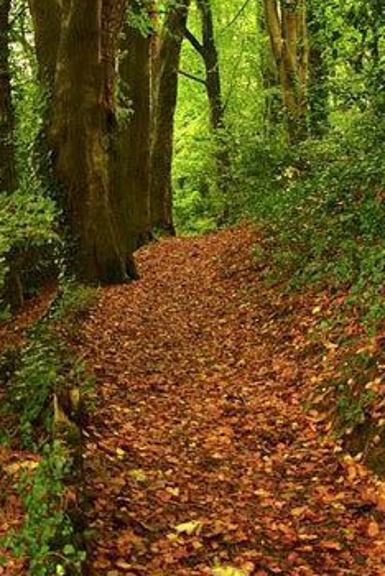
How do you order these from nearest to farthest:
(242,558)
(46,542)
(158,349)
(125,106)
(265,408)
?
(46,542) → (242,558) → (265,408) → (158,349) → (125,106)

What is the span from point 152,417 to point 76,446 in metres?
1.73

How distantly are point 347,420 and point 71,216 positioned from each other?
219 inches

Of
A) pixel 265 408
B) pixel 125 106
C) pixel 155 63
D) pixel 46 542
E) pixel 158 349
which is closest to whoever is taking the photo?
pixel 46 542

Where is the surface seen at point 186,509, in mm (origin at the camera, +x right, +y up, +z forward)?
(-31, -1347, 4868)

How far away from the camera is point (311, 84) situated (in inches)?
538

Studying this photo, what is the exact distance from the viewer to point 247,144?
1561 centimetres

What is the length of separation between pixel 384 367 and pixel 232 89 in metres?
23.3

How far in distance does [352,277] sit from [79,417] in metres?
3.54

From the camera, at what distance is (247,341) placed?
8.60m

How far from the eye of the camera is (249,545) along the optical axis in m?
4.51

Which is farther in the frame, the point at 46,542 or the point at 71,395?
the point at 71,395

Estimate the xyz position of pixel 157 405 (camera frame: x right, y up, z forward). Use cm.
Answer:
(-30, -101, 681)

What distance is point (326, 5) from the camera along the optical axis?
999 cm

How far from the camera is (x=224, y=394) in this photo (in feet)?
23.5

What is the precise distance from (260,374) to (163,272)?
18.7 feet

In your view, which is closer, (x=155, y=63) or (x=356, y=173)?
(x=356, y=173)

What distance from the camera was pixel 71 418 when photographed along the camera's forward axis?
5.35m

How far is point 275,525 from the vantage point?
474 cm

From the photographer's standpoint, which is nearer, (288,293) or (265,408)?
(265,408)

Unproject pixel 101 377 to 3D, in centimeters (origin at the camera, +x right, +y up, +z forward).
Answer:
(-84, -82, 726)

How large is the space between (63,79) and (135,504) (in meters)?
6.62

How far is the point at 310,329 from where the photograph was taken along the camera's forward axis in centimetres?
783
